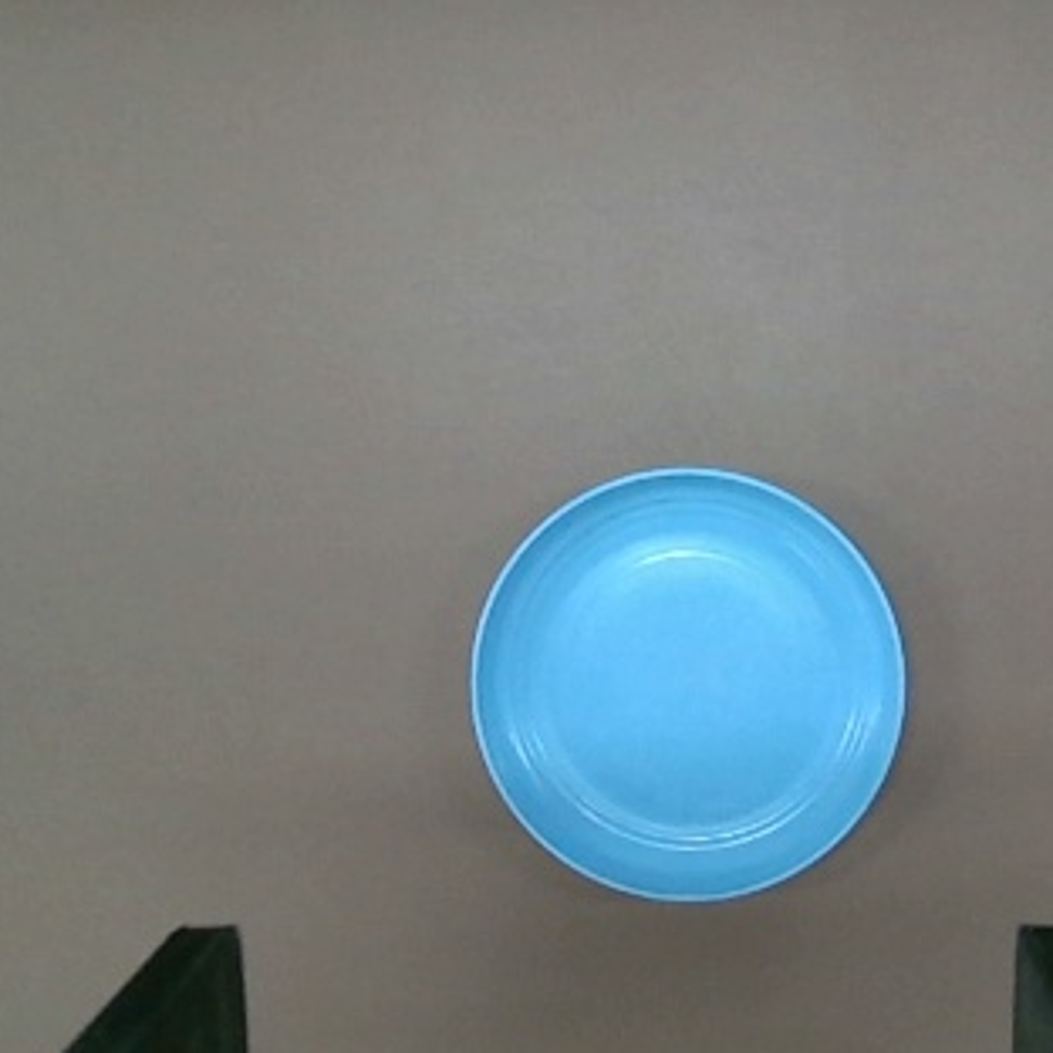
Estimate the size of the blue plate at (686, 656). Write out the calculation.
True span ≈ 19.6 cm
Edges: (688, 470), (688, 899)
Span in pixels = 899 − 470 = 429 px
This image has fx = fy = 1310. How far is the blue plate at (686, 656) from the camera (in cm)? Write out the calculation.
Depth = focal length × true span / span in pixels = 1310 × 19.6 / 429 = 59.9 cm
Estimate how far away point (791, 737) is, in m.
0.609
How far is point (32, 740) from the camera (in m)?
0.626
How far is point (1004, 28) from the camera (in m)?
0.613
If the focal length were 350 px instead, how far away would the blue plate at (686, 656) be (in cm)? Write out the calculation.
Depth = focal length × true span / span in pixels = 350 × 19.6 / 429 = 16.0 cm
